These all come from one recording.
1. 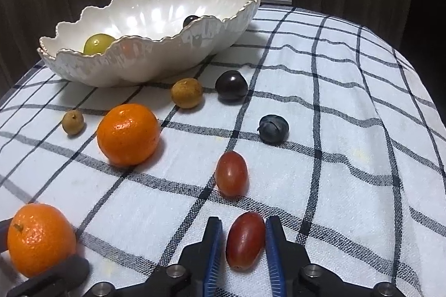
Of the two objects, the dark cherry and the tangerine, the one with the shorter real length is the dark cherry.
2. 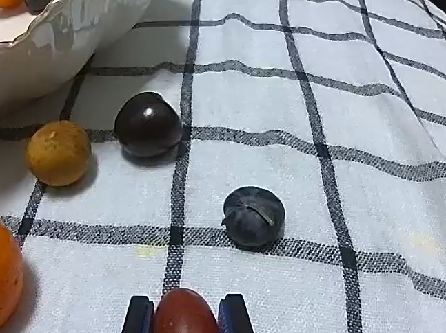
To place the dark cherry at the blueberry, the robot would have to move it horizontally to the right in the image.
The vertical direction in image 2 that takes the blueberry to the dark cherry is up.
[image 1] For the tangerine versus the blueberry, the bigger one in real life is the tangerine.
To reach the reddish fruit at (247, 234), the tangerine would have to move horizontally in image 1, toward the right.
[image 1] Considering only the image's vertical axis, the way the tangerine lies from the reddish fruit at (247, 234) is up.
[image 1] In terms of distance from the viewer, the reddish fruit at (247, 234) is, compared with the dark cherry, closer.
